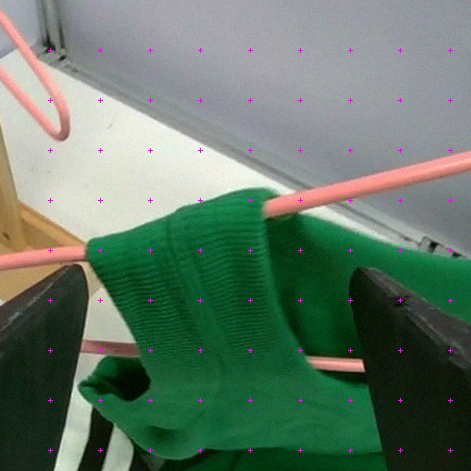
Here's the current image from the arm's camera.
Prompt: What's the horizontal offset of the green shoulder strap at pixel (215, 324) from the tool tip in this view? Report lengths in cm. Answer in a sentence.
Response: It's 0.3cm left.

